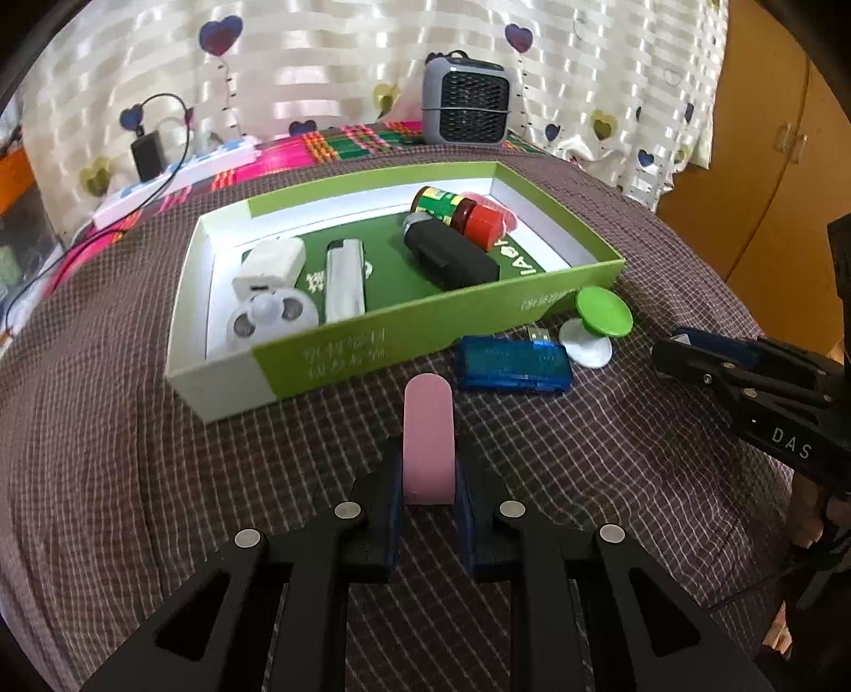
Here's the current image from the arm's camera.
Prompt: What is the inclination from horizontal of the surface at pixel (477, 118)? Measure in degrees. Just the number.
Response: 85

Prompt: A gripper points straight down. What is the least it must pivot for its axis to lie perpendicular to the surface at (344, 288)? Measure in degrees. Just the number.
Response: 1

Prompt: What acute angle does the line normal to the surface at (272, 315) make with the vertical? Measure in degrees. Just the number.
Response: 15

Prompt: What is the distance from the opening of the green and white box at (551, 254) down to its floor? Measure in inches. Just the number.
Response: 1.3

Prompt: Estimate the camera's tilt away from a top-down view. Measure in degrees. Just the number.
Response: 39

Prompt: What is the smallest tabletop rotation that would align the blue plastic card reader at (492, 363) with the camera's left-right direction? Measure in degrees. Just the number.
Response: 0

